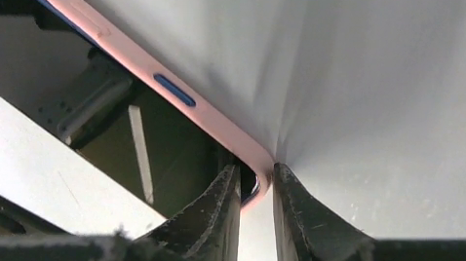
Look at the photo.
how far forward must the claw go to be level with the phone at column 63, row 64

about 3.9 centimeters

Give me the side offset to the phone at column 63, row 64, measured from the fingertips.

8.1 centimeters to the left

